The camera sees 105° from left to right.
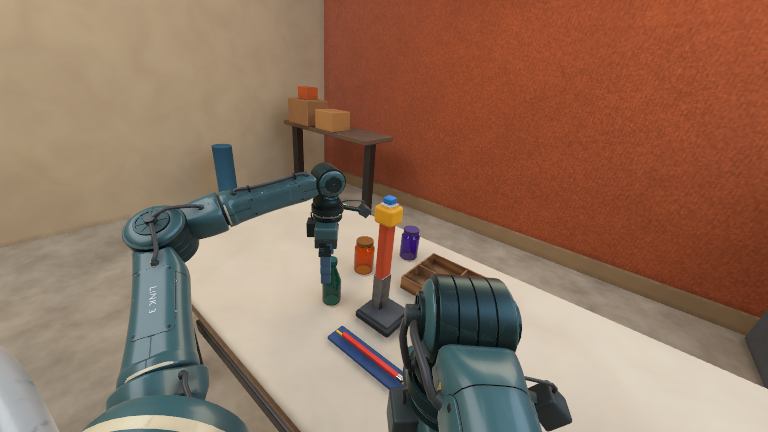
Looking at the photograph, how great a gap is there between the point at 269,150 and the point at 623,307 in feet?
13.210

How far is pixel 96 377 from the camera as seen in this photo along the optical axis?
4.892 ft

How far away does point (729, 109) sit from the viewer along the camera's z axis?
193.5 centimetres

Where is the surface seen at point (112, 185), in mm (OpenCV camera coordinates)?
(-2525, -284, 2765)

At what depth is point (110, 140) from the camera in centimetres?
265.1

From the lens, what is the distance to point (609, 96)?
90.24 inches

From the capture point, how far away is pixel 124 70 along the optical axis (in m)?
2.573

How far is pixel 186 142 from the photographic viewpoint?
311.5cm

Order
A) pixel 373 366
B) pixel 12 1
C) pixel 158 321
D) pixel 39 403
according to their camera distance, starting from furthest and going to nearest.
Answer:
pixel 12 1
pixel 373 366
pixel 158 321
pixel 39 403

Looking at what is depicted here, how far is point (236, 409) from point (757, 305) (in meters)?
3.429

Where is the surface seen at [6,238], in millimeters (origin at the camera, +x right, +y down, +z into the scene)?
(-3005, 179, 2366)

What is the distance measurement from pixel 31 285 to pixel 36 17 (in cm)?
190.0

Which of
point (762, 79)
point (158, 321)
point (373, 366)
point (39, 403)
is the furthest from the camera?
point (762, 79)

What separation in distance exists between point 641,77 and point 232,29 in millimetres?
3694

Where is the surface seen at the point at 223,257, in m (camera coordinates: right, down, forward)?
(-0.614, 0.159, 1.138)

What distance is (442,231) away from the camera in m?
3.251

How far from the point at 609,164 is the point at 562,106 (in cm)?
60.7

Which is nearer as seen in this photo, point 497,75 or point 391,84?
point 497,75

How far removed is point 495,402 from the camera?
148mm

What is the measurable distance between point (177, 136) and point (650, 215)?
4.337 m

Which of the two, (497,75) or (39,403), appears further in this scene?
(497,75)

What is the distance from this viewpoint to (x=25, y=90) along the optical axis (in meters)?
2.199

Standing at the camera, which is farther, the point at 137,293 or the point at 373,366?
the point at 373,366
